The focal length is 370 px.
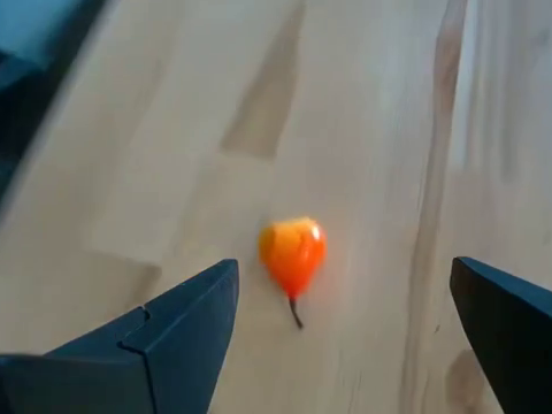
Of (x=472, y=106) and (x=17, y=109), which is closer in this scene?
(x=472, y=106)

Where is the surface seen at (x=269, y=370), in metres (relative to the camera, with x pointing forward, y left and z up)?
(0.174, 0.003, -0.076)

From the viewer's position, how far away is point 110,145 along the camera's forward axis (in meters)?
0.222

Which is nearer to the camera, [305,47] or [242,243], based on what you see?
[242,243]

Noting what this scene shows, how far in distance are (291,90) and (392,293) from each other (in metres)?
0.130

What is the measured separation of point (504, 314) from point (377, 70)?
18.2 cm

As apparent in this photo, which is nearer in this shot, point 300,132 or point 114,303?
point 114,303

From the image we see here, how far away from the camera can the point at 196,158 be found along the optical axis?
0.214 metres

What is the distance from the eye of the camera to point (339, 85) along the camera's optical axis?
221mm

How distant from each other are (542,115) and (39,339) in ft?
0.964

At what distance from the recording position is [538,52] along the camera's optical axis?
0.712ft

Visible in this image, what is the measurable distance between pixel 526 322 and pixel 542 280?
0.135m

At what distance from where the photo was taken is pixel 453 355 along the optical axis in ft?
0.549

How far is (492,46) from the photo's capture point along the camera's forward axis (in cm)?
22.1

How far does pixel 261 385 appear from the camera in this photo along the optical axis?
6.80 inches

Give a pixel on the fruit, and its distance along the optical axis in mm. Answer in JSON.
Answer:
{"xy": [292, 255], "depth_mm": 165}

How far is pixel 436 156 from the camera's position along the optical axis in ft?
0.659

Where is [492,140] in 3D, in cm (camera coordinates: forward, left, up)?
(20.1, -12.4, 3.8)
